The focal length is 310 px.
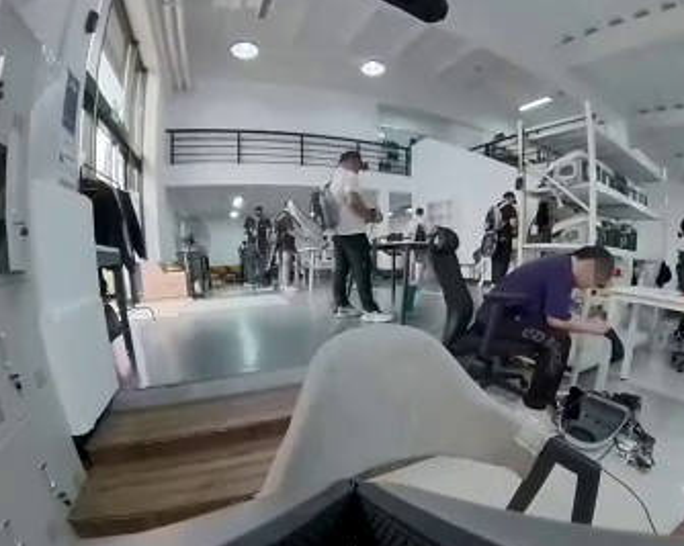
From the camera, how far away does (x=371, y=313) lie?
2798mm

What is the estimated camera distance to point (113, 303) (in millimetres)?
2022

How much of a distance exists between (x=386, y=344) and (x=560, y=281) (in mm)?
1398

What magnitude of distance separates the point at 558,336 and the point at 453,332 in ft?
1.96

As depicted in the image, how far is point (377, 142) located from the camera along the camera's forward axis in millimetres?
6606

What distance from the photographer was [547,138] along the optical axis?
2.07 m

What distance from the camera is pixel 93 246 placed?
1.32 meters

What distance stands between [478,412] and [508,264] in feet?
16.11

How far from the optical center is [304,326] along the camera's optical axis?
8.844ft

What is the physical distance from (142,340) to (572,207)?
3.50m

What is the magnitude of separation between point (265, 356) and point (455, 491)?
136.7 cm

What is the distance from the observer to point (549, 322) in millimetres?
1401

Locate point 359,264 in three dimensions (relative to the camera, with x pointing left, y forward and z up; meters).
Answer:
(-0.161, 2.884, 0.080)

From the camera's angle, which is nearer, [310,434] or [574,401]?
[310,434]

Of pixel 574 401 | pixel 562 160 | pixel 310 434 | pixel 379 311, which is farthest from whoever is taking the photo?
pixel 379 311

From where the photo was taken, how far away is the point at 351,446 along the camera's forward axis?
476mm

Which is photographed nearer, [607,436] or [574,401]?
[607,436]

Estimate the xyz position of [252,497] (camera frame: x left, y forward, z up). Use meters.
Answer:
(0.327, 0.887, -0.787)

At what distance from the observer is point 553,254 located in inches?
61.74

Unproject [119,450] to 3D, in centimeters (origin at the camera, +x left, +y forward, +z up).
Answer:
(96.7, 100.8, -71.9)

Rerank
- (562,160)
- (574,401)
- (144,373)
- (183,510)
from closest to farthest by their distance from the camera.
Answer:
(183,510), (574,401), (144,373), (562,160)

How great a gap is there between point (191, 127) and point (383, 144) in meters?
3.90

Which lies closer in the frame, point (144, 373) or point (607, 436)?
point (607, 436)
